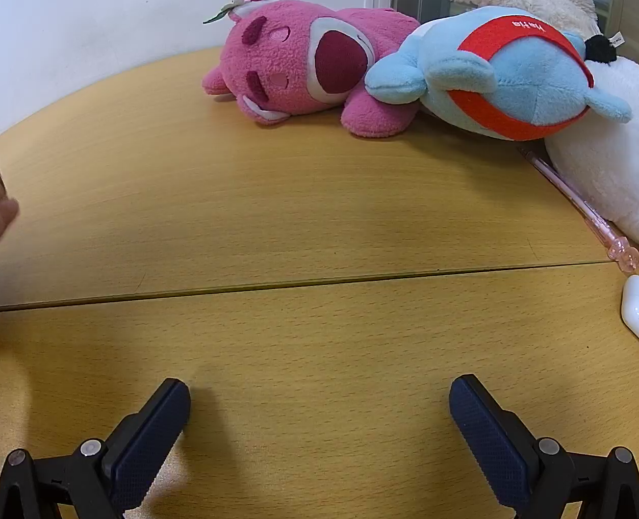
Report the depth value at pixel (346,390). I need it in centimeters.
Answer:
Roughly 10.9 centimetres from the viewpoint.
Which sits further from the lens, pixel (534,286) or pixel (232,203)?
Answer:
Pixel (232,203) is farther.
Distance of pixel (123,137) from the lens, in centimeters?
Answer:
I'd say 26.6 centimetres.
